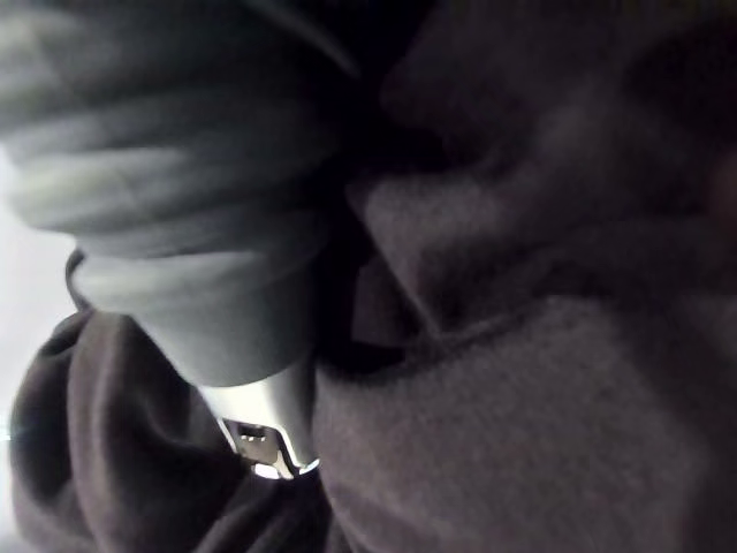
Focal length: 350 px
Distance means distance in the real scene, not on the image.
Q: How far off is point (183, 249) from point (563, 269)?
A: Estimated: 64mm.
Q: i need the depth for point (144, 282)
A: It's about 64mm away.
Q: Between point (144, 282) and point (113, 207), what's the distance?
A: I get 14mm.
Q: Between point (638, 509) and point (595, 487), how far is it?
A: Estimated: 6mm.
